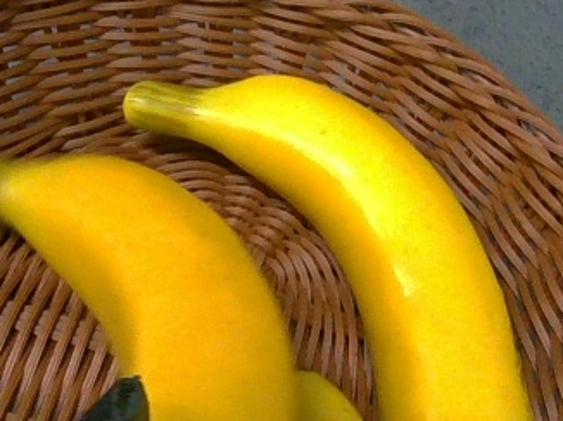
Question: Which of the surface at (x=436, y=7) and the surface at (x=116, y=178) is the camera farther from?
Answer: The surface at (x=436, y=7)

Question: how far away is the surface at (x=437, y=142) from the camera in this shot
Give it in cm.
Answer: 23.4 centimeters

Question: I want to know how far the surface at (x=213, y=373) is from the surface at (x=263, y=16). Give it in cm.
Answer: 14.5 centimeters

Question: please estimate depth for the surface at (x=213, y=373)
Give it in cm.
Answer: 12.8 centimeters

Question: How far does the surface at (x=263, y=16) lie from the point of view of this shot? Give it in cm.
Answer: 23.6 centimeters

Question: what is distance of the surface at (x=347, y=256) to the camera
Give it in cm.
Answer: 21.3 centimeters

